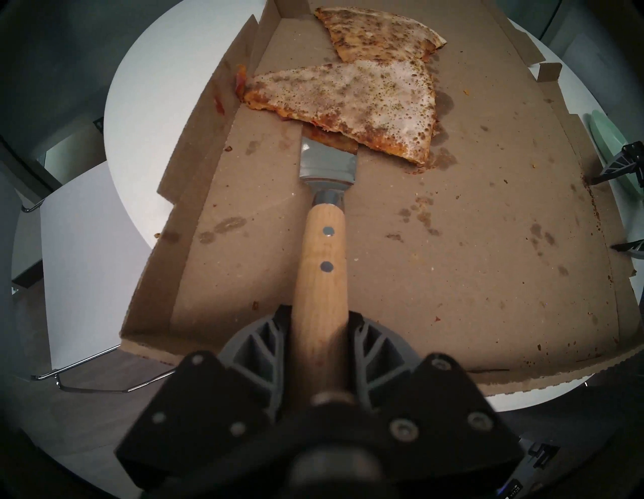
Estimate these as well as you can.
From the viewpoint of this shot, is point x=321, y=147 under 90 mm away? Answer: No
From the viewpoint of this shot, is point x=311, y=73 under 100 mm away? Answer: No
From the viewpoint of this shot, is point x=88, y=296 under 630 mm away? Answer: Yes
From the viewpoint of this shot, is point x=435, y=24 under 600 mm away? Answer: Yes
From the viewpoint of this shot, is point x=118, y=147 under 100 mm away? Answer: No
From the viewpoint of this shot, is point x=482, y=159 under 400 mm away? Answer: Yes
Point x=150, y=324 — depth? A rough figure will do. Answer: 132 mm.
